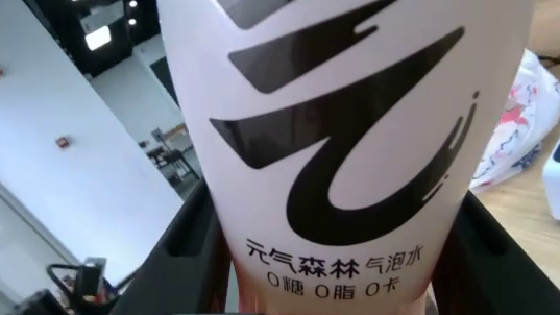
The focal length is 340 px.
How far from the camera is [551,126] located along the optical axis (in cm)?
38.0

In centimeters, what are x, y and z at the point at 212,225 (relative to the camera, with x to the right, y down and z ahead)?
(-1.7, 1.8, 8.8)

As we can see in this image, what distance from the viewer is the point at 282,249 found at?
0.071 m

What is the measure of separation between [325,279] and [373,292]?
0.49 inches

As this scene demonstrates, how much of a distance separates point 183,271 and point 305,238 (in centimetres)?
2.9

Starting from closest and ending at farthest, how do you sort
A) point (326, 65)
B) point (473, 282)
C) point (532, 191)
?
1. point (326, 65)
2. point (473, 282)
3. point (532, 191)

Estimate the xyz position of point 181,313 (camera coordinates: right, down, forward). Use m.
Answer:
(-0.019, 0.030, 0.066)

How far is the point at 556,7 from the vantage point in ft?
1.798

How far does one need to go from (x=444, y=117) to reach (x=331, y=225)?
0.028m

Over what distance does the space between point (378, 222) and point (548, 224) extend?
0.337 meters

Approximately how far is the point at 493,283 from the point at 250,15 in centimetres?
7.0

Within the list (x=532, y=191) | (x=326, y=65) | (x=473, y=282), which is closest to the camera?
(x=326, y=65)

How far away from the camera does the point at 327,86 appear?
52 mm

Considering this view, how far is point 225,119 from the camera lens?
5.9cm

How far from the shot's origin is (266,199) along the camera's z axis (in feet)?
0.215

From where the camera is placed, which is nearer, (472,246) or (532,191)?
(472,246)

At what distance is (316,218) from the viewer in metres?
0.065

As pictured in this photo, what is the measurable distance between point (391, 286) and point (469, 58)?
0.051 m

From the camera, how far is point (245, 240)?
0.250 feet

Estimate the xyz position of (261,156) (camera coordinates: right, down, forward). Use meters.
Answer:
(-0.003, 0.000, 0.061)

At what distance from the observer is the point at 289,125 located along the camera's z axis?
56mm

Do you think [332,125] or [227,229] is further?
[227,229]

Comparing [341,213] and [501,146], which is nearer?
[341,213]
